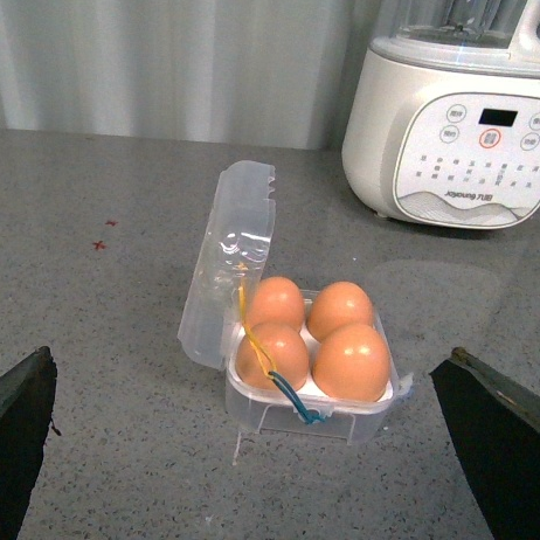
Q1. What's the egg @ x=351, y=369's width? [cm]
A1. 4.0 centimetres

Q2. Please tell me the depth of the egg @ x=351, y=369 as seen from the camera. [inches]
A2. 10.1 inches

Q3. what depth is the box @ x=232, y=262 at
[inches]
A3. 9.0 inches

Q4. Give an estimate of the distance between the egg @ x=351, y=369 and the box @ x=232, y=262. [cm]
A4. 9.4 centimetres

